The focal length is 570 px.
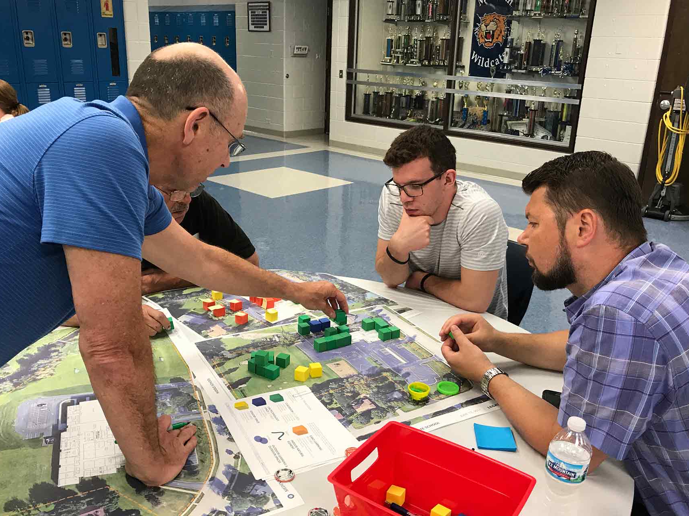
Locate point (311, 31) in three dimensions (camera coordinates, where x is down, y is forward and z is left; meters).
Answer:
(-3.96, 9.99, 0.57)

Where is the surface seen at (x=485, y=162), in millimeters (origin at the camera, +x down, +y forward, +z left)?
(-1305, 7869, -1930)

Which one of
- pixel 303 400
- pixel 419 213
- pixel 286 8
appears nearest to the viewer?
pixel 303 400

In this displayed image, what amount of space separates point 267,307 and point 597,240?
1123 millimetres

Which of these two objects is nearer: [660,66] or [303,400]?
[303,400]

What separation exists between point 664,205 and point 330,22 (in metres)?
6.12

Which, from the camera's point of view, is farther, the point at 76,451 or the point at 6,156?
the point at 76,451

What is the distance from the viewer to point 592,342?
1.21m

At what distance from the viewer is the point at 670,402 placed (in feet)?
4.00

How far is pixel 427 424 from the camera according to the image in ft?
4.65

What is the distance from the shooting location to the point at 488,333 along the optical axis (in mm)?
1754

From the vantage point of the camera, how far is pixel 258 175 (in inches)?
297

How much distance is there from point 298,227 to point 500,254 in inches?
140

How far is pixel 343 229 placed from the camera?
5.58 meters

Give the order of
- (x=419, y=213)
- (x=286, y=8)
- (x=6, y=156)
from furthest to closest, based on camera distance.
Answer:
1. (x=286, y=8)
2. (x=419, y=213)
3. (x=6, y=156)

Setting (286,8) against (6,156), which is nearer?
(6,156)

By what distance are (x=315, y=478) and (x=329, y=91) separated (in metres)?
9.50

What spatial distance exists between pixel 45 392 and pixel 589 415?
133 cm

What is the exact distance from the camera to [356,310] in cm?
204

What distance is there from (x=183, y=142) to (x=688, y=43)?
6296mm

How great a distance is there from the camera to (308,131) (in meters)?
10.6

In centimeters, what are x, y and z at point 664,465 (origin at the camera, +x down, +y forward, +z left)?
(46, 128, -71)

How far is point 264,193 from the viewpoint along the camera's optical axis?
22.0ft
